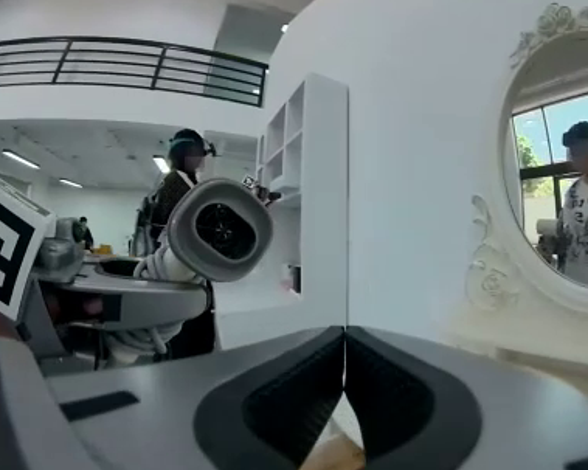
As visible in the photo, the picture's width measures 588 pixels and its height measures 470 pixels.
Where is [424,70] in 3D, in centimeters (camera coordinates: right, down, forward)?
(43.8, -57.9, 61.8)

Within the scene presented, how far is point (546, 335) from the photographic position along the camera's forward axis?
29.1 cm

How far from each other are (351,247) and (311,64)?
1.475 m

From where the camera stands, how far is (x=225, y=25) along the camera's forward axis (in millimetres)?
3147

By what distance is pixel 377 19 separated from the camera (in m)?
0.827

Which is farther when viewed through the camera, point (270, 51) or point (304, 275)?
point (270, 51)

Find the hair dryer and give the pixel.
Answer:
(216, 230)

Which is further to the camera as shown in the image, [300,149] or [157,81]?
[157,81]

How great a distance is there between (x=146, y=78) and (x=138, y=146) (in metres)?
1.122

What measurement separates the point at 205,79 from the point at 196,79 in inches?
5.11

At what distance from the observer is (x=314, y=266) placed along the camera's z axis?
3.508ft

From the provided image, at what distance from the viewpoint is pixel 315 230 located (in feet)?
3.497

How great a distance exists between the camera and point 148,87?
2.588 m

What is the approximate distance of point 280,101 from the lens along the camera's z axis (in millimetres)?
2206

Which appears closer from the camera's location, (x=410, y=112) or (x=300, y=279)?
(x=410, y=112)

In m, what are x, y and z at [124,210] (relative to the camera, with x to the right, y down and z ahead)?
(-3.018, -0.372, 3.868)

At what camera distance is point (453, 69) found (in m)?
0.508

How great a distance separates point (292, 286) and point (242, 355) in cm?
129.6
